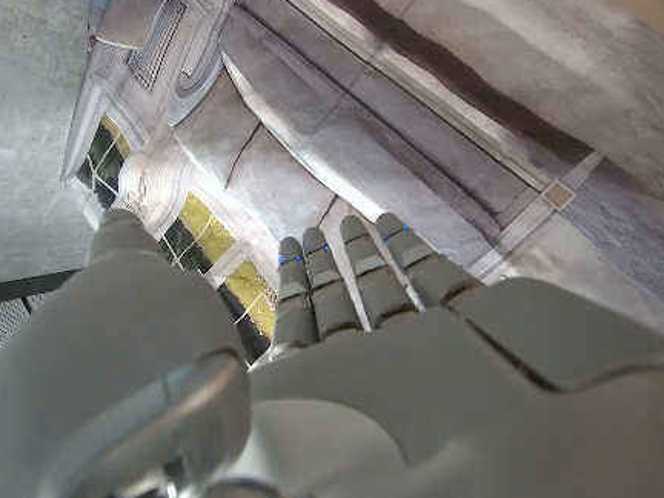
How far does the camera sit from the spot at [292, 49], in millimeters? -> 587 mm
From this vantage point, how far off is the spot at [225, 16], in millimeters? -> 631 mm
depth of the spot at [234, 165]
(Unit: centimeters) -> 61.7 cm
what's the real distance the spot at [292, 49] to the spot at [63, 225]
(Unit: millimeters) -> 1146 mm
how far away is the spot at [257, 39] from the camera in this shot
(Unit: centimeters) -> 61.1 cm
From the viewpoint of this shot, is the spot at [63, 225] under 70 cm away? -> No
